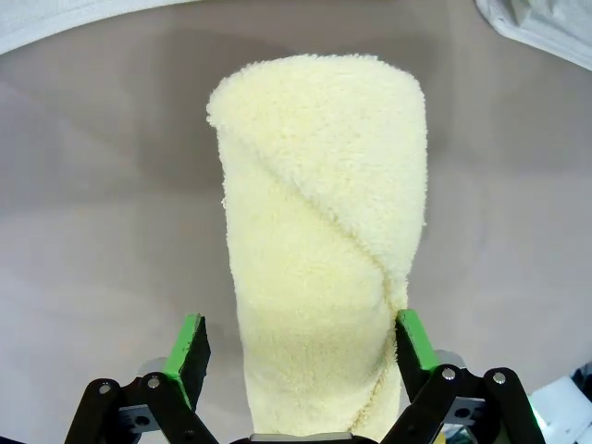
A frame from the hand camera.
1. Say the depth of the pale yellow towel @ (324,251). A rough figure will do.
I'd say 106 millimetres.
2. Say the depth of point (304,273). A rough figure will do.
I'd say 108 millimetres.
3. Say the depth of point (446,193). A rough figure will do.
I'd say 172 millimetres.
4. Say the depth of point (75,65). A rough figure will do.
I'd say 126 millimetres.
